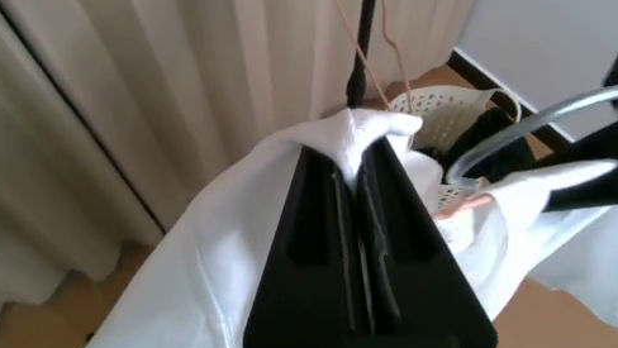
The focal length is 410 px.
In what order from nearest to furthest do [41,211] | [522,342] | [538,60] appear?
1. [41,211]
2. [522,342]
3. [538,60]

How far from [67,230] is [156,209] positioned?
24.3 cm

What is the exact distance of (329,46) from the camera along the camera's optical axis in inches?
48.25

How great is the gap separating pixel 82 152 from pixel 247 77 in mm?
437

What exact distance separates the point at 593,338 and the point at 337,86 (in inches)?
44.15

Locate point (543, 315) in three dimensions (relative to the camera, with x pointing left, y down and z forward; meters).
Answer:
(-0.733, 0.443, 1.287)

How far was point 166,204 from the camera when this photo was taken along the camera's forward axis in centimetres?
129.3

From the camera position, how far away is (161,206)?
1.27 metres

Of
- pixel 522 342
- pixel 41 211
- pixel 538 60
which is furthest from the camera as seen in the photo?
pixel 538 60

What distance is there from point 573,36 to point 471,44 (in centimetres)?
42.7

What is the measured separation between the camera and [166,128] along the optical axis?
106.6 centimetres

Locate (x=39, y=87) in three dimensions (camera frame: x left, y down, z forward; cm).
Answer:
(50.3, -16.1, 75.8)

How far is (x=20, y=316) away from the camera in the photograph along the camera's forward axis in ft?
4.23

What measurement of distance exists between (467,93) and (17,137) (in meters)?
1.24

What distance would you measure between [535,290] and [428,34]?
98.6cm

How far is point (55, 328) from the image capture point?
127.0 cm

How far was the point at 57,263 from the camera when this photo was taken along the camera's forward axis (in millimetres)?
1249

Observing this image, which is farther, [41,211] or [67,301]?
[67,301]

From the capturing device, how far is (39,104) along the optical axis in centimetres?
78.9

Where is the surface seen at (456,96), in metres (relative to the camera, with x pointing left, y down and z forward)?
(-0.493, -0.260, 1.361)

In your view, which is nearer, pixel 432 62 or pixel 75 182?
pixel 75 182

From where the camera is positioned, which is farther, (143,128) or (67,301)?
(67,301)

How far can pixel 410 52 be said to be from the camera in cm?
158.7
